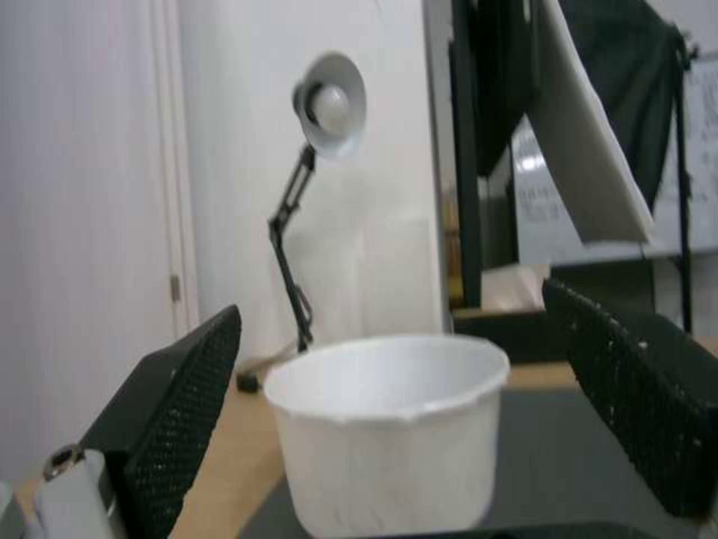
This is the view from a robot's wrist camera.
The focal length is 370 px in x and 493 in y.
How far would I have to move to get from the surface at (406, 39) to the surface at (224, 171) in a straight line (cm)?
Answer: Looks like 53.0 cm.
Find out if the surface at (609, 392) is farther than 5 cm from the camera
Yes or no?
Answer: yes
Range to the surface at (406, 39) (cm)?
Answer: About 84.5 cm from the camera.
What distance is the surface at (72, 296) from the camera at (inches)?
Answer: It's roughly 33.9 in from the lens.
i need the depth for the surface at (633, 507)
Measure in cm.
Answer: The depth is 26.5 cm.
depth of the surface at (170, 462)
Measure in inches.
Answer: About 2.8 in from the camera.
